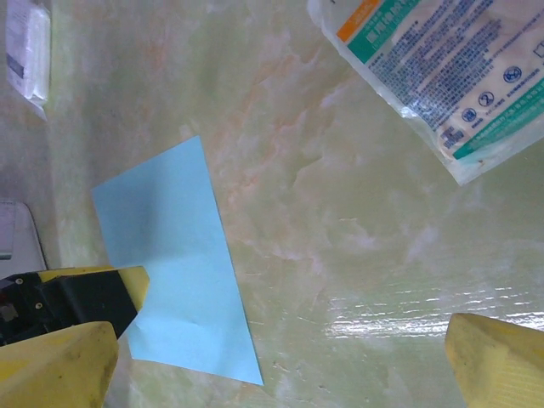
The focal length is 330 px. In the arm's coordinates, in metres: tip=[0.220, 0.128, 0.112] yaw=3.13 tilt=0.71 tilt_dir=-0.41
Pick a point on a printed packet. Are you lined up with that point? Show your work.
Printed packet: at (438, 76)
Going straight down, the gripper lands at: (401, 245)
Offset right in the picture: about 0.016 m
Offset up in the picture: about 0.079 m
Picture right, in the arm's axes = (cos(yaw), sin(yaw)) = (cos(3.13), sin(3.13)) = (-1.000, 0.012)
Picture up, in the arm's axes = (-sin(yaw), cos(yaw)) = (-0.012, -1.000)
Move = offset right * picture right + offset up * picture up = 0.016 * (-1.000, 0.012) + 0.079 * (-0.012, -1.000) = (-0.017, -0.079) m
New position = tip + move = (0.220, 0.128) + (-0.017, -0.079) = (0.203, 0.049) m
Distance to move = sqrt((-0.017)^2 + (-0.079)^2) = 0.081 m
Lined up (within 0.02 m)? 0.081 >= 0.02, so no
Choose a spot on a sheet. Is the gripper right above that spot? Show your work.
Sheet: at (174, 263)
Going straight down, the gripper lands at: (401, 245)
Offset right in the picture: about -0.194 m
Offset up in the picture: about -0.049 m
Picture right, in the arm's axes = (cos(yaw), sin(yaw)) = (cos(3.13), sin(3.13)) = (-1.000, 0.012)
Picture up, in the arm's axes = (-sin(yaw), cos(yaw)) = (-0.012, -1.000)
Move = offset right * picture right + offset up * picture up = -0.194 * (-1.000, 0.012) + (-0.049) * (-0.012, -1.000) = (0.195, 0.047) m
New position = tip + move = (0.220, 0.128) + (0.195, 0.047) = (0.415, 0.175) m
Distance to move = sqrt(0.195^2 + 0.047^2) = 0.201 m
Lined up (within 0.02 m)? 0.201 >= 0.02, so no
